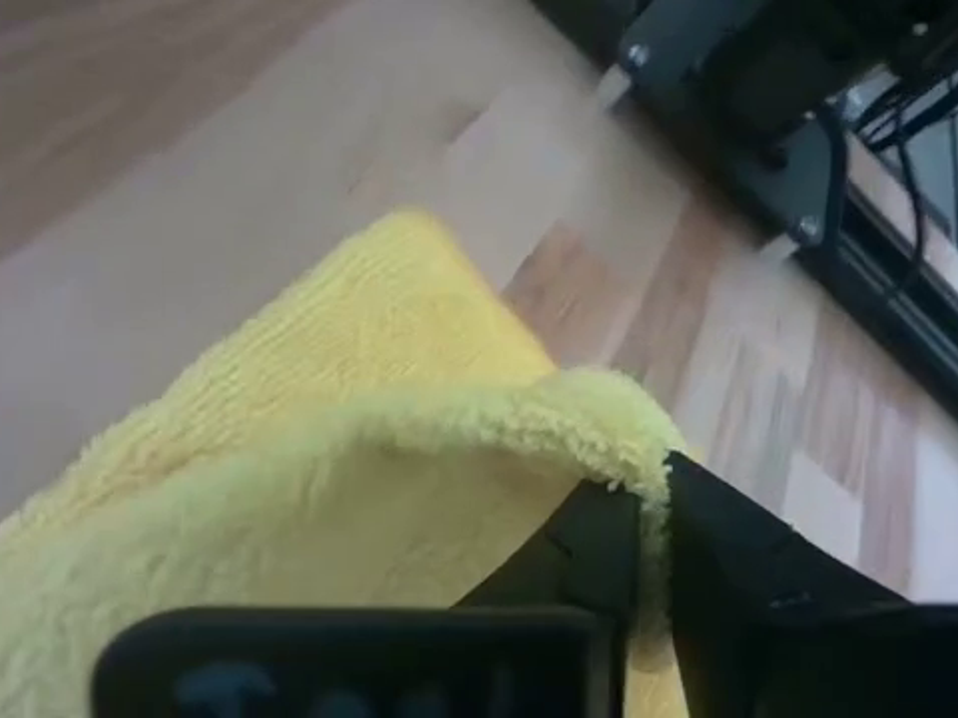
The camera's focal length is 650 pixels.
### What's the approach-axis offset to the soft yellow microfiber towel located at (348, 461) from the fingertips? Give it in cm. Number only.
1.7

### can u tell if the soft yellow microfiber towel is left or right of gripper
left

